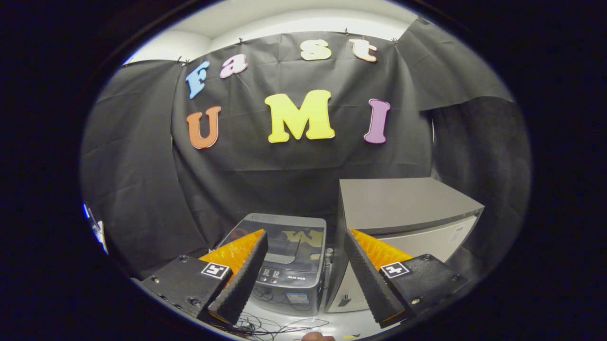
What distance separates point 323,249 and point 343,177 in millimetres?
414

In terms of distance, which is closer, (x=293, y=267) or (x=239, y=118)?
(x=293, y=267)

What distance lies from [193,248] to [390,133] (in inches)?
64.10

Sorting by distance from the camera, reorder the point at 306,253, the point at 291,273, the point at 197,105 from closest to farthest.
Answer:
1. the point at 291,273
2. the point at 306,253
3. the point at 197,105

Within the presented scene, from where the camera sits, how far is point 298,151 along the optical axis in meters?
0.713

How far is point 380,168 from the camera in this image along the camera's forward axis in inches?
28.12

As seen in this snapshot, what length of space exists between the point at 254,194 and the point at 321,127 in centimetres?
53.7

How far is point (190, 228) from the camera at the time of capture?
814 millimetres

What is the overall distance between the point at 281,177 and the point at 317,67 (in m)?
0.673

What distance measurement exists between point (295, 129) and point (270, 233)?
51.9 cm

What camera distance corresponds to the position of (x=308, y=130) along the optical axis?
0.675m

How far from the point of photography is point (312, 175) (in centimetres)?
74.4

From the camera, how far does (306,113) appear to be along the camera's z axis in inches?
25.60

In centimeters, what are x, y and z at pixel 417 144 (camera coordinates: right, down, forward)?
(57.3, -17.1, 63.7)

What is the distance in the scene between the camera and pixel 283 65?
57.7 centimetres

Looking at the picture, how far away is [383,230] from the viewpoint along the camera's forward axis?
0.774 feet

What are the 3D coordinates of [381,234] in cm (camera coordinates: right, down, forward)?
(13.6, 13.1, 23.7)

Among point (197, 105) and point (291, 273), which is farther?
point (197, 105)

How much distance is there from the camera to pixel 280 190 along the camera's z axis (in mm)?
776

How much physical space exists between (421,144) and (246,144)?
0.918 metres

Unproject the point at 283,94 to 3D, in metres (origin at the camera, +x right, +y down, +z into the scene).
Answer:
(-0.116, -0.425, 0.629)

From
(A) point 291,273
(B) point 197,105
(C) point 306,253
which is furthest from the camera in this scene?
(B) point 197,105

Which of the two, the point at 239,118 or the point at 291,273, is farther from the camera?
the point at 239,118
